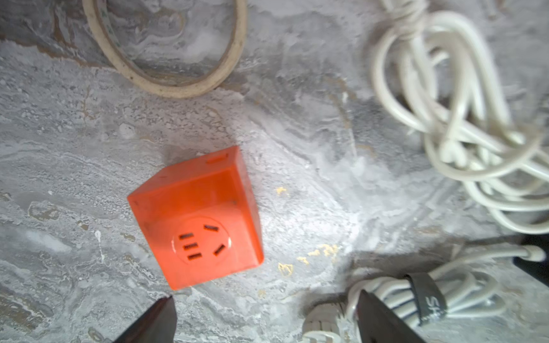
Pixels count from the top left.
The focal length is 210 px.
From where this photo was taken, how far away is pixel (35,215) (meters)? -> Approx. 0.157 meters.
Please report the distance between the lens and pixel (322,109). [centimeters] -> Approx. 16.2 centimeters.
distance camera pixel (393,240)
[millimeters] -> Approx. 201 millimeters.
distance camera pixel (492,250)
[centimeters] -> Approx. 21.6 centimeters.
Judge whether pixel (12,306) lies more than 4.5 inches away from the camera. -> Yes.
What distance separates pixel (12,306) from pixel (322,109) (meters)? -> Approx. 0.311 meters.
